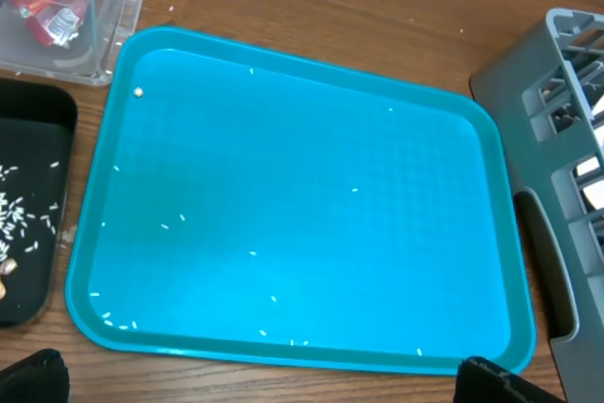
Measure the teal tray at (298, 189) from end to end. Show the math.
Physical size ≈ 41.0 cm
Edge pixels: (88, 184), (516, 222)
Size in pixels = √((516 − 88)² + (222 − 184)²) = 430 px
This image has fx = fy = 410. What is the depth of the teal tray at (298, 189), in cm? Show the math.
Distance = focal length × physical size ÷ size in pixels = 410 × 41.0 ÷ 430 = 39.1 cm
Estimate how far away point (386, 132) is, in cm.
43.1
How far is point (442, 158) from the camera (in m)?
0.439
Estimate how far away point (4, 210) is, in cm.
30.9
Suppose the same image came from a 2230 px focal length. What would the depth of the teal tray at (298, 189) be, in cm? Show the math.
Distance = focal length × physical size ÷ size in pixels = 2230 × 41.0 ÷ 430 = 212.6 cm
